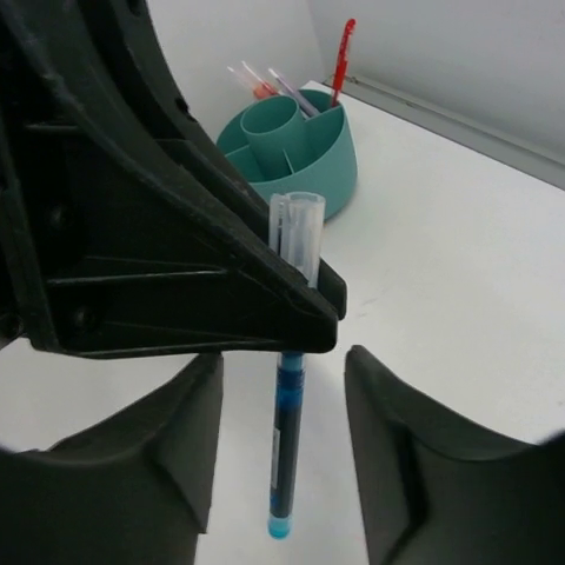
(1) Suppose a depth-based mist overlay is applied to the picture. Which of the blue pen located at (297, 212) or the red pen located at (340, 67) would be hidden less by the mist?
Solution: the blue pen
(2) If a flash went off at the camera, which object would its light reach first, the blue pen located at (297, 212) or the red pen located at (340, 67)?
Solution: the blue pen
